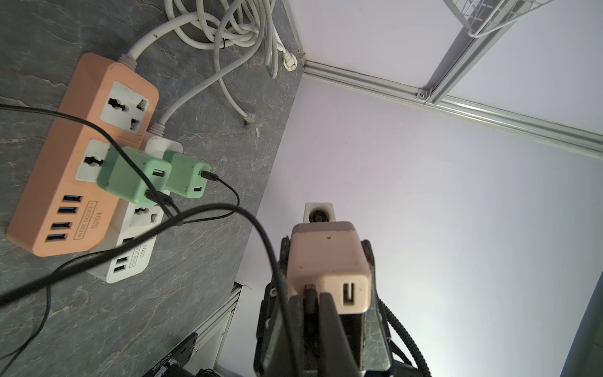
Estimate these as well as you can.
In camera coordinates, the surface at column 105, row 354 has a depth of 292 mm.
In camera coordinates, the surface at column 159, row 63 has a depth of 237 mm.
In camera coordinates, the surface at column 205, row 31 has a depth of 257 mm.
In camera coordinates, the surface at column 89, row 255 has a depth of 212 mm.
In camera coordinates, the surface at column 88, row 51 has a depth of 178 mm.
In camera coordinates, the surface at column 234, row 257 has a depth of 609 mm.
